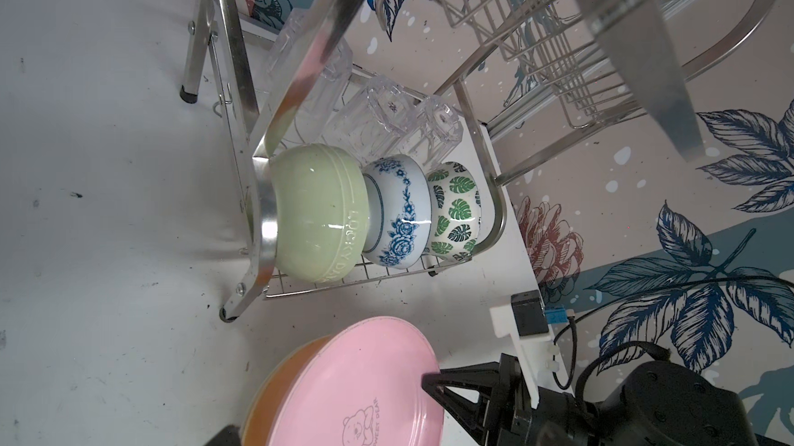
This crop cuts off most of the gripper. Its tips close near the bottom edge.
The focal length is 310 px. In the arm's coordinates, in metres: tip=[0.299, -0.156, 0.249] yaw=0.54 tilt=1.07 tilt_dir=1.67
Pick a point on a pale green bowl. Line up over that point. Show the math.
Pale green bowl: at (319, 184)
Where the gripper would land: (211, 428)
Gap right in the picture ≈ 0.008 m
Gap up in the picture ≈ 0.153 m
Picture right, in the arm's axes = (cos(yaw), sin(yaw)) = (cos(0.54), sin(0.54)) = (0.858, 0.514)
Picture up, in the arm's axes = (-sin(yaw), cos(yaw)) = (-0.514, 0.858)
Move = gap right * picture right + gap up * picture up = 0.008 * (0.858, 0.514) + 0.153 * (-0.514, 0.858) = (-0.072, 0.135) m
Goal = tip + move = (0.299, -0.156) + (-0.072, 0.135) = (0.227, -0.021) m
Distance to move = sqrt((-0.072)^2 + 0.135^2) = 0.153 m
Lined up already (within 0.02 m)? 0.153 >= 0.02, so no
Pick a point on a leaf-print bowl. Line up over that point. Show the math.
Leaf-print bowl: at (455, 195)
Where the gripper would land: (211, 428)
Gap right in the picture ≈ 0.172 m
Gap up in the picture ≈ 0.222 m
Picture right, in the arm's axes = (cos(yaw), sin(yaw)) = (cos(0.54), sin(0.54)) = (0.858, 0.514)
Picture up, in the arm's axes = (-sin(yaw), cos(yaw)) = (-0.514, 0.858)
Move = gap right * picture right + gap up * picture up = 0.172 * (0.858, 0.514) + 0.222 * (-0.514, 0.858) = (0.033, 0.279) m
Goal = tip + move = (0.299, -0.156) + (0.033, 0.279) = (0.332, 0.123) m
Distance to move = sqrt(0.033^2 + 0.279^2) = 0.281 m
Lined up already (within 0.02 m)? 0.281 >= 0.02, so no
